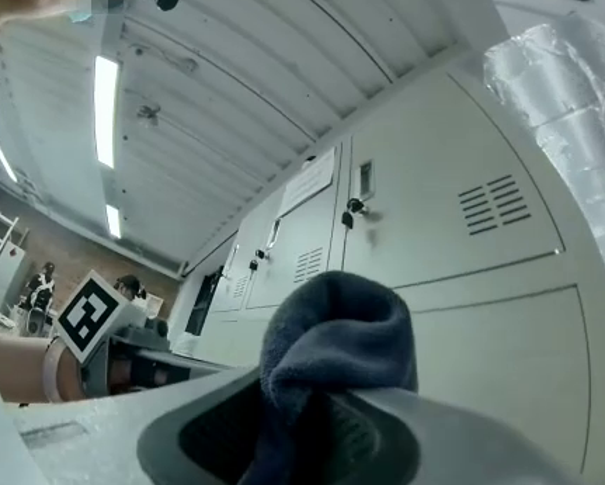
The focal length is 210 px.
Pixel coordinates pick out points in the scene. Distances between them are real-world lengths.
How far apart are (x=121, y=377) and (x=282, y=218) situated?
20.31 inches

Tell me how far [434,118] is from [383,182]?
14.9cm

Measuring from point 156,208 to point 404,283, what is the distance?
3.718 metres

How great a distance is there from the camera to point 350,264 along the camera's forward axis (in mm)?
315

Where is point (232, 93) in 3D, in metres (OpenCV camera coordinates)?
(-0.519, -1.169, 1.433)

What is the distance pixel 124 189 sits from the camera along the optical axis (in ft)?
8.599

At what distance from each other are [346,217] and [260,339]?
0.283 m

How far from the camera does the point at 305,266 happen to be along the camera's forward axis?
0.400 m

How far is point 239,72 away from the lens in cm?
129.1

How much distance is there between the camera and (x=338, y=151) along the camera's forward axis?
20.94 inches

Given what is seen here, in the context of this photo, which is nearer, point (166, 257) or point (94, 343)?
point (94, 343)

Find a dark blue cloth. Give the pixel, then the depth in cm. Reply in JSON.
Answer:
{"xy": [343, 324], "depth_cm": 8.3}

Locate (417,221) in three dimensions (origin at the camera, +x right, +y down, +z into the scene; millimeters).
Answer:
(149, -29, 261)

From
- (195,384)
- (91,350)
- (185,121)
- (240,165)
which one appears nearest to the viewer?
(195,384)

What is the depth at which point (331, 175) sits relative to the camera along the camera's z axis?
1.623 ft

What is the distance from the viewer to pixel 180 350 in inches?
57.99

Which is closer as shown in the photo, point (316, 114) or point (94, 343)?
point (94, 343)

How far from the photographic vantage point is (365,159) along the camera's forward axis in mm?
421
